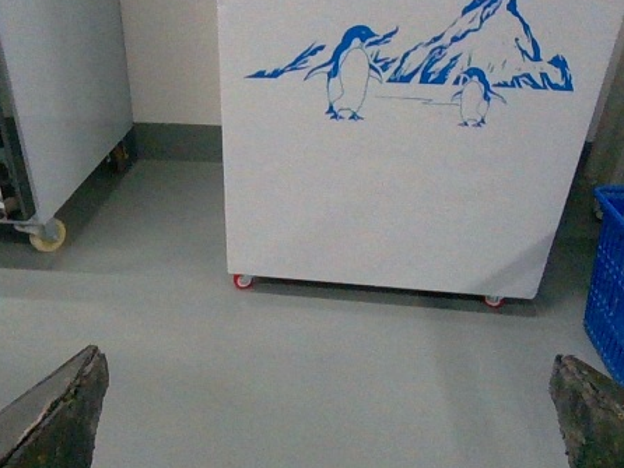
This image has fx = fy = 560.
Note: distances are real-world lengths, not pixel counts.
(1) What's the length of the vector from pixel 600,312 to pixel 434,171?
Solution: Estimated: 327 millimetres.
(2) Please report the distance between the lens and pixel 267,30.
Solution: I'd estimate 728 millimetres.
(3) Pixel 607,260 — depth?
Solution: Approximately 833 millimetres.
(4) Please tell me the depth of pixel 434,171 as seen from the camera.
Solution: About 813 millimetres from the camera.
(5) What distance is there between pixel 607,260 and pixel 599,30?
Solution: Roughly 324 millimetres in a straight line.
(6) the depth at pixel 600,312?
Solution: I'd estimate 844 millimetres.
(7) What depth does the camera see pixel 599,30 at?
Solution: It's roughly 709 millimetres from the lens.
